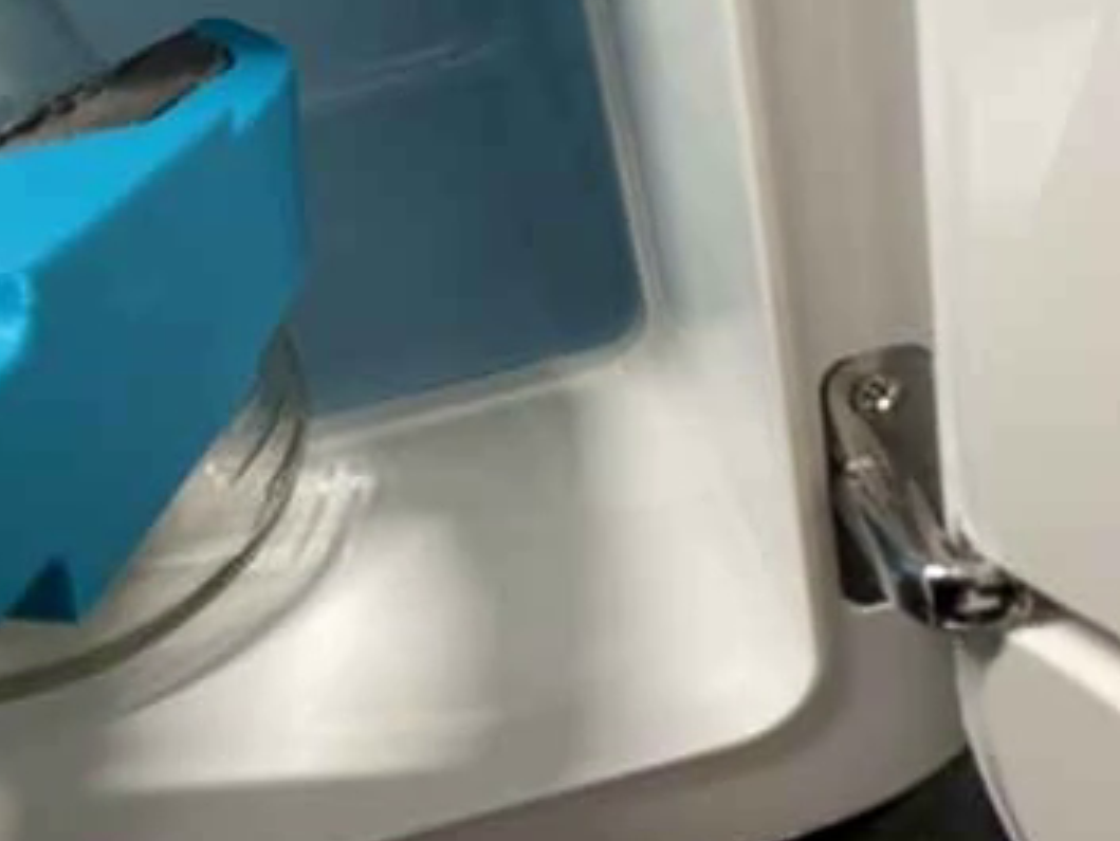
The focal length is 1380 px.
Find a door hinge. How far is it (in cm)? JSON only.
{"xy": [924, 566], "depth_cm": 13.7}
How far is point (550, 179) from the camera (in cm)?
23.2
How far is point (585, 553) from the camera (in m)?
0.195
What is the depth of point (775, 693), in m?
0.165
